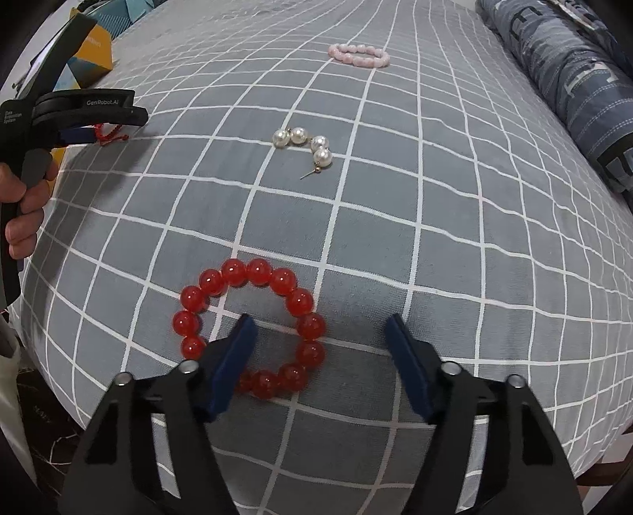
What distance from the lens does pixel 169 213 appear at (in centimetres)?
12.8

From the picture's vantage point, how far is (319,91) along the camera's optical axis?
170 mm

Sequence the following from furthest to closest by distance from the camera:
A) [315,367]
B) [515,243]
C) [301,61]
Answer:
[301,61]
[515,243]
[315,367]

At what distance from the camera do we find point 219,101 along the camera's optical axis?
0.532ft

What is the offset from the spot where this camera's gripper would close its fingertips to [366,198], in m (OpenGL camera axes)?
(0.024, 0.071, -0.007)

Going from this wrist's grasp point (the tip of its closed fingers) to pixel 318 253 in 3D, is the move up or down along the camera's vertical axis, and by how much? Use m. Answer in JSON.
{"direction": "up", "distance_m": 0.039}

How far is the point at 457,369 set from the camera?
2.74 inches

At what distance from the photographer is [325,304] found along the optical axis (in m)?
0.117

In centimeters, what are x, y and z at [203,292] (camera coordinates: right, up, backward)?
(-6.1, -1.7, -11.3)

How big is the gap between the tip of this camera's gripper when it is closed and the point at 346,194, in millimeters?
75

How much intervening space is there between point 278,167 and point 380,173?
0.208ft

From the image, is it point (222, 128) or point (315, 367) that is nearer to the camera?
point (315, 367)

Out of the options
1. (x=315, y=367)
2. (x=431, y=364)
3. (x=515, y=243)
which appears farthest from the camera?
(x=515, y=243)

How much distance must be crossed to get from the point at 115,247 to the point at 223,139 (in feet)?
0.346

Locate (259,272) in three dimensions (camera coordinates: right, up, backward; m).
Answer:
(-0.031, -0.007, -0.118)

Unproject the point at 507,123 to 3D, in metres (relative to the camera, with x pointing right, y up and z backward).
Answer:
(0.207, 0.152, -0.182)

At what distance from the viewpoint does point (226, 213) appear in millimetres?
130

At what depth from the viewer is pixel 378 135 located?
0.154 metres

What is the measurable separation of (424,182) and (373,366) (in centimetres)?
11.5

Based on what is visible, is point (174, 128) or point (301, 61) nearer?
point (174, 128)

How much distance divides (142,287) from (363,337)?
124mm

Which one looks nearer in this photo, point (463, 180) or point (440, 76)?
point (463, 180)

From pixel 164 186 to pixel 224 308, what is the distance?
95 mm

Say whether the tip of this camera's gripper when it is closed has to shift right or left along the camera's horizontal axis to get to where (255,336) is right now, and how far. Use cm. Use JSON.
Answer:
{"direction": "left", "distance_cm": 3.3}

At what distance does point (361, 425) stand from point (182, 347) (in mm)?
93

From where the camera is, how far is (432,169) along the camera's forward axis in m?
0.147

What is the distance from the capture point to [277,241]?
126mm
